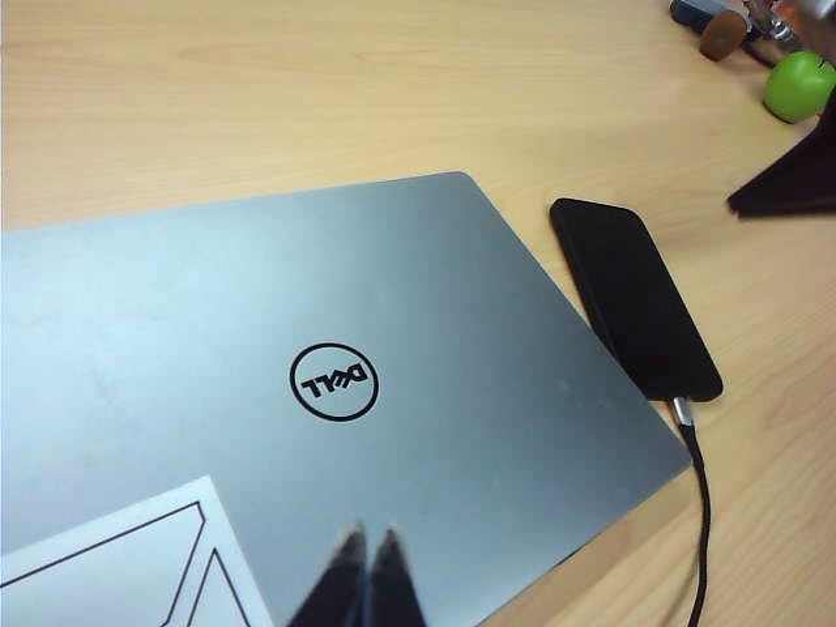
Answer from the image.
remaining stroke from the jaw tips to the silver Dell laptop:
13.9 centimeters.
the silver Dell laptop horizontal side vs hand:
Left.
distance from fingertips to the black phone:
33.6 centimeters.
